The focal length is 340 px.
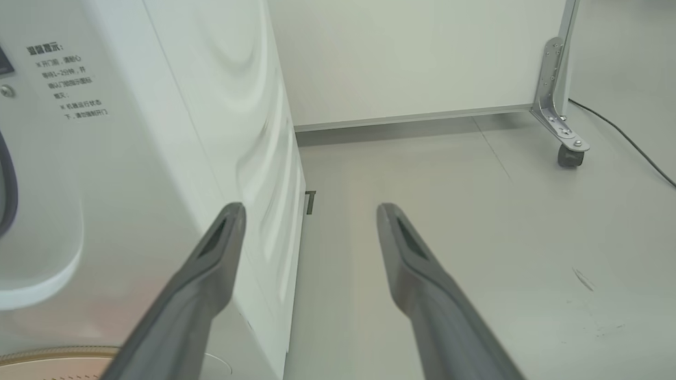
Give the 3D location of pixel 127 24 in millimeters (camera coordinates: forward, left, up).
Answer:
(156, 107, 84)

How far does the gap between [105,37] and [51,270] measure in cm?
24.0

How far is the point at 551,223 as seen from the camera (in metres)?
0.585

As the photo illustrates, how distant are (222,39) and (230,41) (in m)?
0.020

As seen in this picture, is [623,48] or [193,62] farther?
[623,48]

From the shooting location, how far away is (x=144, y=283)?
257 millimetres

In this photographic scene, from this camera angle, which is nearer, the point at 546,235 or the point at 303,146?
the point at 546,235

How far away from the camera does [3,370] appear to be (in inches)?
12.65

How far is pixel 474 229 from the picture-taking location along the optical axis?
1.936 feet

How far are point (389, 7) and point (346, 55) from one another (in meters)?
0.115

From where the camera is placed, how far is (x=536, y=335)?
0.443 meters

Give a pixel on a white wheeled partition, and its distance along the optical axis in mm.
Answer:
[565,135], 679 mm

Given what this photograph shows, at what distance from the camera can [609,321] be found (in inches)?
17.68

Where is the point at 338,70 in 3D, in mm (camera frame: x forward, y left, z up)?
(710, 0, 251)

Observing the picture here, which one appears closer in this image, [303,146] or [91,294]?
[91,294]

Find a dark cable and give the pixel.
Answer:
[647, 162]

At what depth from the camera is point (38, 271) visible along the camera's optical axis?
272mm

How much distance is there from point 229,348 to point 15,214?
22.3 cm

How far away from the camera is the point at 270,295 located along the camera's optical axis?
37.2 centimetres
